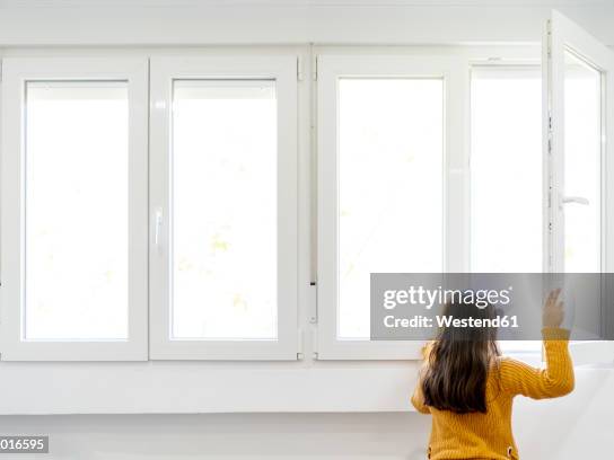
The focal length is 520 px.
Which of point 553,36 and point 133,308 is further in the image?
point 133,308

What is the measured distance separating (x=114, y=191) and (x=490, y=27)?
4.84ft

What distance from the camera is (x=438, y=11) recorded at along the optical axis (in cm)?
183

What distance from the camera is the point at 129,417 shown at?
1.88 meters

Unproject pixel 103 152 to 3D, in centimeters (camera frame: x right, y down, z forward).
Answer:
(-75, -29, 191)

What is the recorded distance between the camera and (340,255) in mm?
1873

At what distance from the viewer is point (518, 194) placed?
75.1 inches

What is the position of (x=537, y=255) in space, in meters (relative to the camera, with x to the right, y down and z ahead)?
(0.86, 0.09, 1.91)

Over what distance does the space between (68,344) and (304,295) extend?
2.82 ft

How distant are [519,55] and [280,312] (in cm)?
126

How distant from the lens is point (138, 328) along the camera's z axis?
1842 millimetres

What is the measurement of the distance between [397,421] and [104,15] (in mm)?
1797

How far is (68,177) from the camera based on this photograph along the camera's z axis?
6.28 feet

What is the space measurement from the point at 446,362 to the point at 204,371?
2.75 ft

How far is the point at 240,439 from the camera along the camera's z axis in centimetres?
188

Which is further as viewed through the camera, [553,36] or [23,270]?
[23,270]

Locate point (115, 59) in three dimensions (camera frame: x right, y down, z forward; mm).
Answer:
(-685, -612, 1848)

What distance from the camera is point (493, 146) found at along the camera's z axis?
1913 millimetres

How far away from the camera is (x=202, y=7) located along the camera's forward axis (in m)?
1.83

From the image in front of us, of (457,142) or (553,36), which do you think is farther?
(457,142)

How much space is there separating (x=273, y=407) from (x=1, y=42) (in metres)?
1.62
